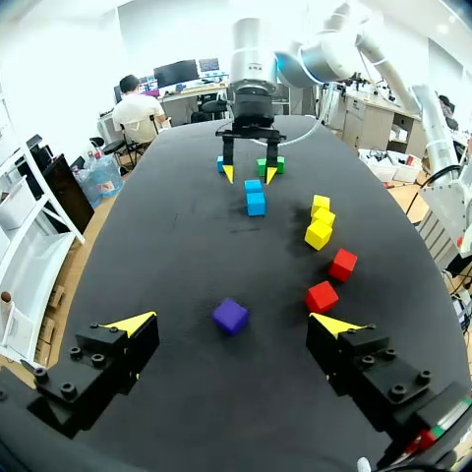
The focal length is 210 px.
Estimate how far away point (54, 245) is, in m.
1.270
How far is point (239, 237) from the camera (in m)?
0.343
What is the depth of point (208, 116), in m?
2.044
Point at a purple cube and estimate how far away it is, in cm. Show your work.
Position in the image: (230, 316)
Edges: (221, 328), (240, 305)
Apparent size = √((240 − 221)² + (328 − 305)²) = 30 px
True size ≈ 3.4 cm
Depth = focal length × true size / apparent size = 210 × 3.4 / 30 = 23.8 cm
